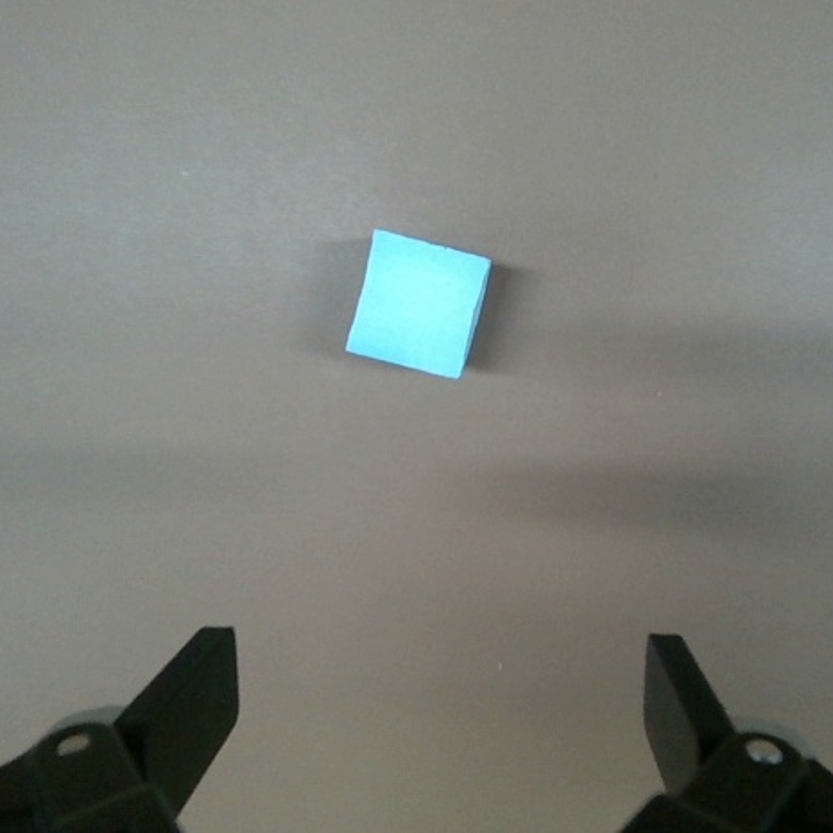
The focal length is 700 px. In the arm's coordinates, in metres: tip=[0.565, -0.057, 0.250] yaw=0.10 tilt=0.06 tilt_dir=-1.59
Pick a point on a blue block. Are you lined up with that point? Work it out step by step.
Blue block: pixel (418, 309)
Going straight down, the gripper lands at: (471, 454)
Gap right in the picture ≈ -0.022 m
Gap up in the picture ≈ 0.086 m
Picture right, in the arm's axes = (cos(yaw), sin(yaw)) = (cos(0.10), sin(0.10)) = (0.995, 0.100)
Picture up, in the arm's axes = (-sin(yaw), cos(yaw)) = (-0.100, 0.995)
Move = gap right × picture right + gap up × picture up = -0.022 × (0.995, 0.100) + 0.086 × (-0.100, 0.995) = (-0.030, 0.083) m
New position = tip + move = (0.565, -0.057) + (-0.030, 0.083) = (0.535, 0.026) m
Length of the move = √((-0.030)² + 0.083²) = 0.088 m
Lined up (within 0.02 m)? 0.088 ≥ 0.02, so no
